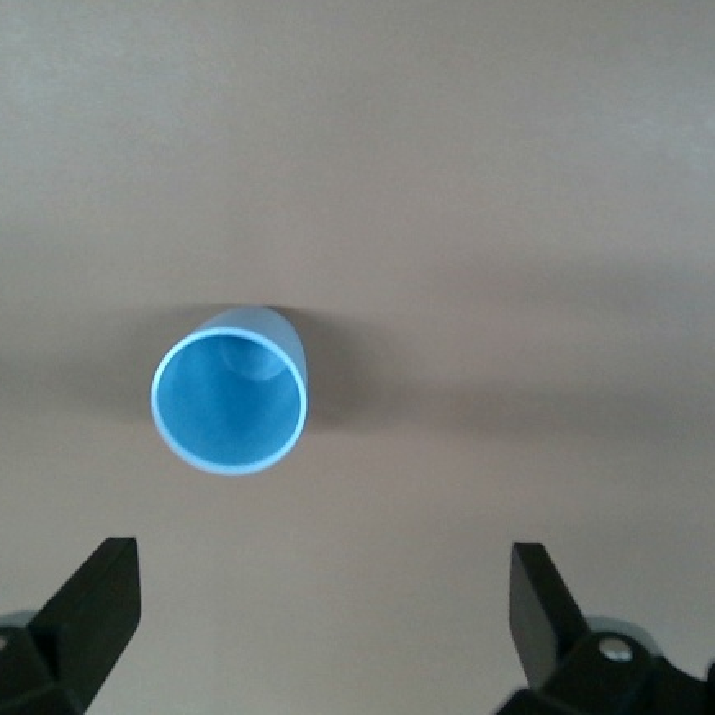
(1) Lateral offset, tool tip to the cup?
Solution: 7.9 centimetres left
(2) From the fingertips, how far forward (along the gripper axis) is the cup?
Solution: approximately 24.4 centimetres
